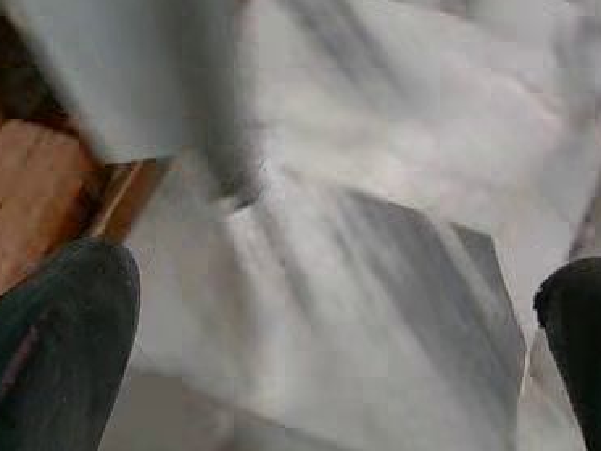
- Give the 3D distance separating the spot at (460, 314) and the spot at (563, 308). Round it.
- 71 cm
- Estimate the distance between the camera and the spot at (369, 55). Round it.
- 93 cm
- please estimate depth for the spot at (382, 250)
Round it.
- 81 cm
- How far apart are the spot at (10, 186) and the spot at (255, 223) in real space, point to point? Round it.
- 28 cm
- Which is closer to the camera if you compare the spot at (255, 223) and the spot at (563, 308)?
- The spot at (563, 308)
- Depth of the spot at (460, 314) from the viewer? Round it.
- 78 cm
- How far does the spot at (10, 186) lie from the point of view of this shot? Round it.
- 69 cm
